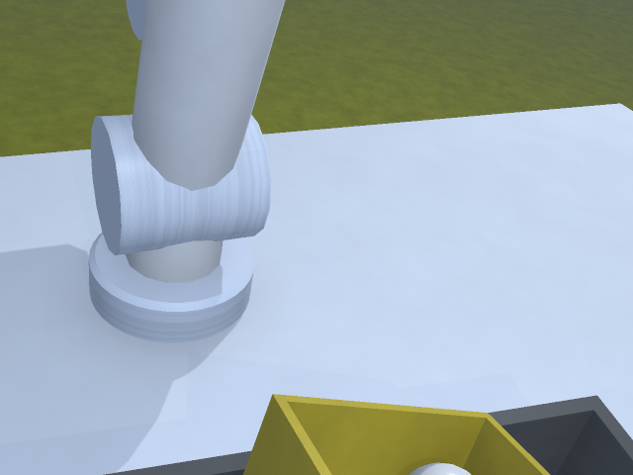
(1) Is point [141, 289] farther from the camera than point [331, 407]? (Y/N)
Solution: Y.
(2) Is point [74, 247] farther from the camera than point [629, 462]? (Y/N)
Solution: Y.
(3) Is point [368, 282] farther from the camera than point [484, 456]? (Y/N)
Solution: Y.
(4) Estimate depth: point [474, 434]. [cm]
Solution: About 33.6 cm.
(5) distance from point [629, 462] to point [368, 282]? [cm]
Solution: About 24.4 cm.
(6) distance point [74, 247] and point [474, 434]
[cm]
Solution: About 33.2 cm.
